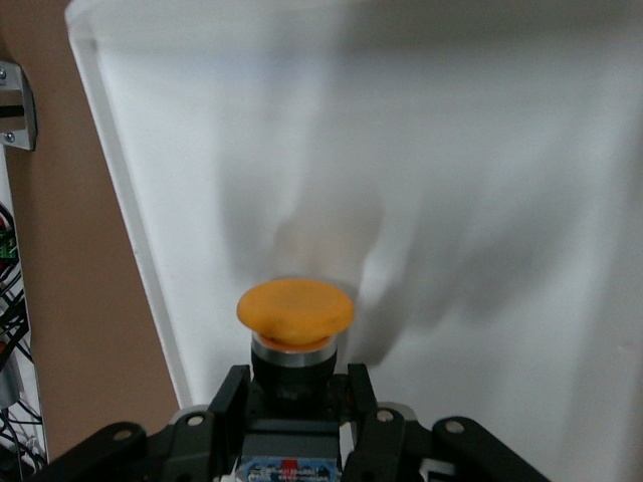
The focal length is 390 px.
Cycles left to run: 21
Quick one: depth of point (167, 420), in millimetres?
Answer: Approx. 448 millimeters
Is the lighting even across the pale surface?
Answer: No, soft shadows fall across it, leaving some patches darker than others.
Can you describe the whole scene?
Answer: A white panel or tray-like surface with a raised edge fills most of the view, next to a brown surface on the left. Black gripper parts reach in from the bottom around a rounded orange-yellow top on a dark base. Some dark wires and a metal bracket can be seen at the left edge.
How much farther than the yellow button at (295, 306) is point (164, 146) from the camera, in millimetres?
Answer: Approx. 27 millimeters
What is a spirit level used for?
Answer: It is used to check whether a surface is perfectly horizontal or vertical.
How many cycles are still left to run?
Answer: There are 21 cycles left to run.
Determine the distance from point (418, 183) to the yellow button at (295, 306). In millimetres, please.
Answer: Approx. 61 millimeters
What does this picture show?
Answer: It shows a rounded orange-yellow object with a metallic band and a black base, with black gripper parts below it and a white surface behind.
